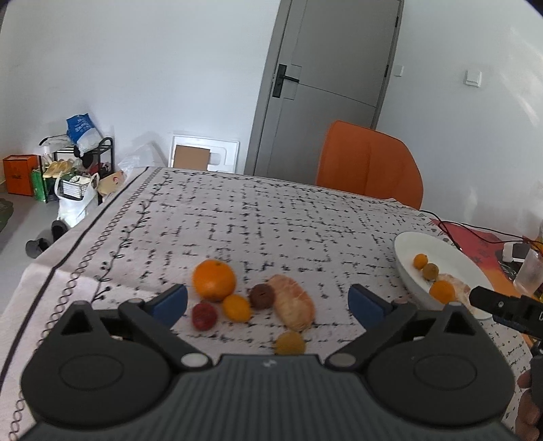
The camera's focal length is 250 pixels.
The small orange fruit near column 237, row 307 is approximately 3.0 centimeters in width.
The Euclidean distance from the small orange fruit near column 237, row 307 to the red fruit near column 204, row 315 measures 3.1 centimeters.
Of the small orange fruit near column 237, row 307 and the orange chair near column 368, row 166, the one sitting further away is the orange chair.
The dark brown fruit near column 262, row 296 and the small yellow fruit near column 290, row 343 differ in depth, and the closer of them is the small yellow fruit.
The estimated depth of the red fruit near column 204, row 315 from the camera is 20.2 centimeters.
